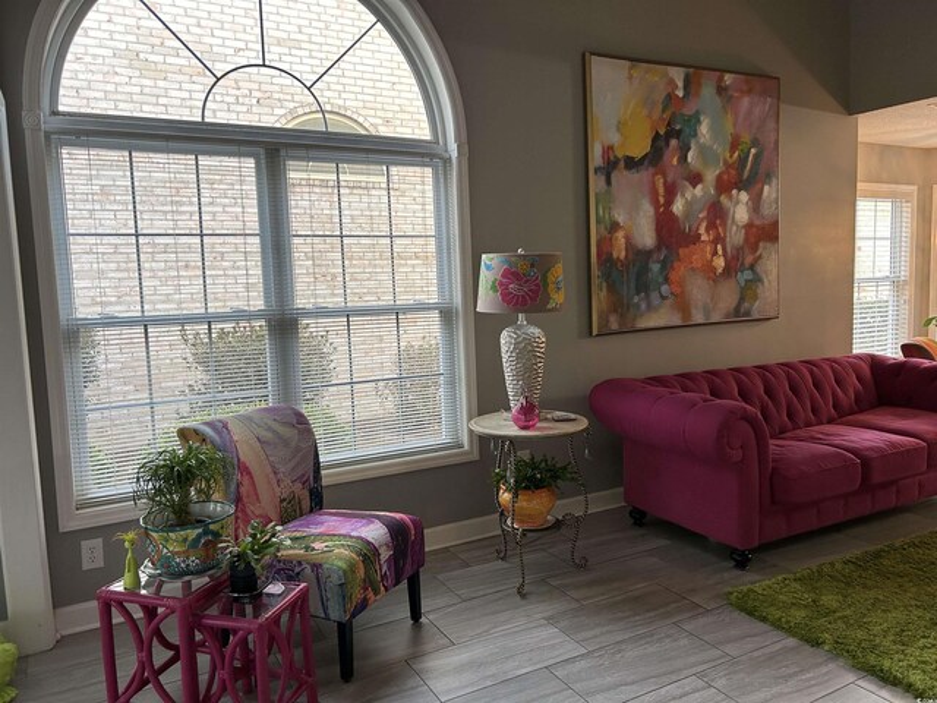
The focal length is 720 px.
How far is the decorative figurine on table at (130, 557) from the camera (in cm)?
212.5
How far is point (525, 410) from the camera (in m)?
3.193
